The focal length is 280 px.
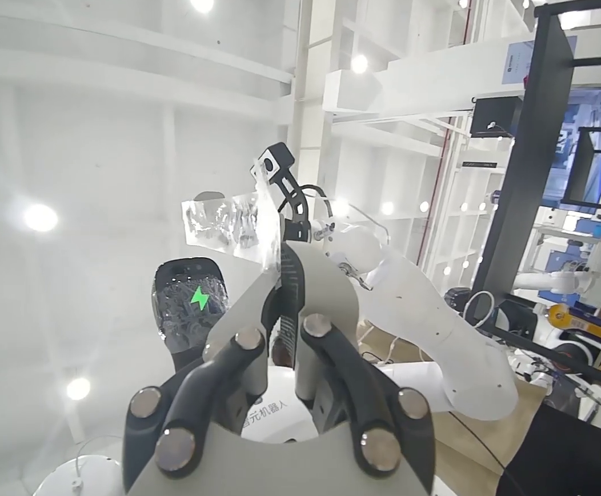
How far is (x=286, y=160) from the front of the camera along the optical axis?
37.3cm

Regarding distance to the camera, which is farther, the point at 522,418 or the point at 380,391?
the point at 522,418

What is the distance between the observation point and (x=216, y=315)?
537mm

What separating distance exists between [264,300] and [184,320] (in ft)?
1.618

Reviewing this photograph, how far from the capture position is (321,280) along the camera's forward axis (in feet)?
0.315

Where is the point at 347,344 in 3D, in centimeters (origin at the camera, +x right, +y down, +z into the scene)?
(1.3, 2.7, 7.9)

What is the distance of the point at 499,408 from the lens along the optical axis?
1.389 ft

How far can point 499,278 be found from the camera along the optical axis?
31.30 inches

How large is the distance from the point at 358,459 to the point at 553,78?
0.976m

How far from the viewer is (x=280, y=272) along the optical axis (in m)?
0.113

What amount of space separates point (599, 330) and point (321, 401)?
82.4 cm

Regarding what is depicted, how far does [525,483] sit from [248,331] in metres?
0.892

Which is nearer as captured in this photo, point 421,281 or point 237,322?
point 237,322

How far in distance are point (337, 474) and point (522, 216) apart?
96.4 centimetres

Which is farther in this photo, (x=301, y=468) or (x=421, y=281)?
(x=421, y=281)

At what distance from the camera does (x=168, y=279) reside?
1.831 feet

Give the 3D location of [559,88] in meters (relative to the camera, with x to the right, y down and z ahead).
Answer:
(0.693, -0.425, 0.685)

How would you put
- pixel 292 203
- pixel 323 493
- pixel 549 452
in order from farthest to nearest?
pixel 549 452 > pixel 292 203 > pixel 323 493

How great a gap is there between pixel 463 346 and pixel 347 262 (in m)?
0.218

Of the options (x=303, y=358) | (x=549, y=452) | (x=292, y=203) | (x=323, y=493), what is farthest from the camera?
(x=549, y=452)

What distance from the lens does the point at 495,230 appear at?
0.697 meters

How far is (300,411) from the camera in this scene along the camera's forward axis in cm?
41.1

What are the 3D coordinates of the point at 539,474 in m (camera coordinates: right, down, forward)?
(0.534, 0.507, 0.577)
